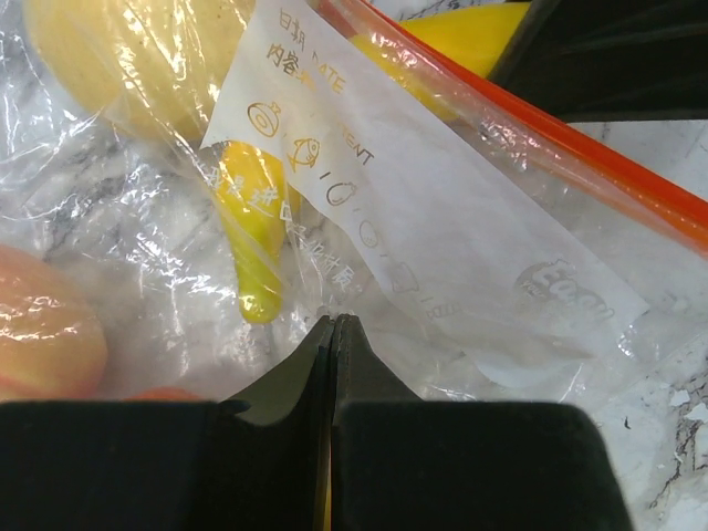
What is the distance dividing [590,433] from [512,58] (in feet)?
0.373

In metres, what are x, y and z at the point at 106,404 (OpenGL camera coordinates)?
(-0.020, -0.010, -0.033)

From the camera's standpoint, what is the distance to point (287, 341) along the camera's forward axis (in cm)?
17.5

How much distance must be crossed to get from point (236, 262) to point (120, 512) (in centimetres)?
13.4

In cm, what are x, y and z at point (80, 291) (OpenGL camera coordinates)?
(-10.6, -0.8, -16.4)

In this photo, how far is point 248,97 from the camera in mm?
125

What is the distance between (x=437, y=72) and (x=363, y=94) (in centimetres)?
2.1

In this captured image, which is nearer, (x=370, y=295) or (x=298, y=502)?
(x=298, y=502)

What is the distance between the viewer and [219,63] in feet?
0.435

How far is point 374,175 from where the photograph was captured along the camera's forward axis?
123 mm

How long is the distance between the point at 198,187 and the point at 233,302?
50 mm

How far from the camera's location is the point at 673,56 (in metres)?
0.103

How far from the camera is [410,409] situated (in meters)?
0.033

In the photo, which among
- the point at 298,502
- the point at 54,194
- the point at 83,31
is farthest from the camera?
the point at 54,194

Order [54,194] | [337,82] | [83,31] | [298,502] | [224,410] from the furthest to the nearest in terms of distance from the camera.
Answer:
[54,194] → [83,31] → [337,82] → [298,502] → [224,410]

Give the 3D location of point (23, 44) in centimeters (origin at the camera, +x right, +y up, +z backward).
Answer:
(-14.2, 9.6, -18.2)

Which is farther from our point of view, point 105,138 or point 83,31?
point 105,138

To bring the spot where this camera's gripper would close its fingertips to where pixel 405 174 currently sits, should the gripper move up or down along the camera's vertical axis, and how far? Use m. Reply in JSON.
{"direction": "up", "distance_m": 0.045}

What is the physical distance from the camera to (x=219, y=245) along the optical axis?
178mm

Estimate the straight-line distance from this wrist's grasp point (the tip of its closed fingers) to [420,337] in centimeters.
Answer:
4.2

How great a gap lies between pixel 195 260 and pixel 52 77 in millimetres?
100

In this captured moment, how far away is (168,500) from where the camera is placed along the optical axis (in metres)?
0.029

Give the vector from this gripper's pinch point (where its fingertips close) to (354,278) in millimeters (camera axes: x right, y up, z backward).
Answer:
(6, 16, -21)

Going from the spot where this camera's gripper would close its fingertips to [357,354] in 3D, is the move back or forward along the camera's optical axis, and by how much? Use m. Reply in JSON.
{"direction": "back", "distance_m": 0.046}

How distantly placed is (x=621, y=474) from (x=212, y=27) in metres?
0.222

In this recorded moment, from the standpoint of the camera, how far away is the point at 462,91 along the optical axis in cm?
11.5
